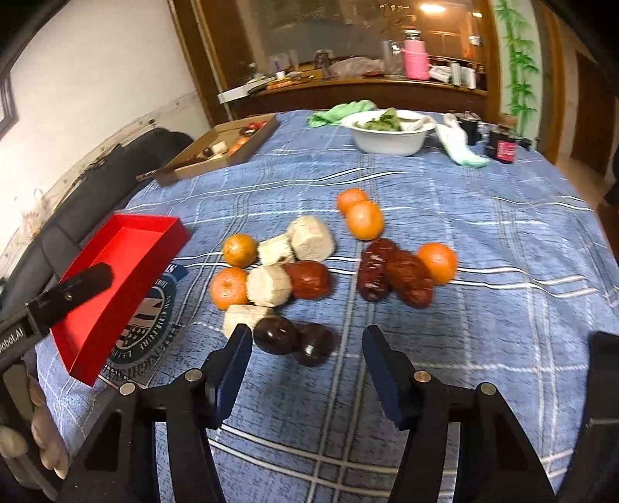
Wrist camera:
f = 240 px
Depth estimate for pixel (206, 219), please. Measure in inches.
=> 11.9 inches
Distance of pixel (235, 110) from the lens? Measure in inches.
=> 40.7 inches
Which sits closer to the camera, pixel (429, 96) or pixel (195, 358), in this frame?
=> pixel (195, 358)
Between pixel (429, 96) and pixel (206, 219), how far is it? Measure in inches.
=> 29.4 inches
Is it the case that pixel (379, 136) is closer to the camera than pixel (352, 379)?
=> no
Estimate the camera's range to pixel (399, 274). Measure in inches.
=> 5.6 inches
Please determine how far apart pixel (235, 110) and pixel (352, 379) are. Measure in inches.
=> 52.9 inches
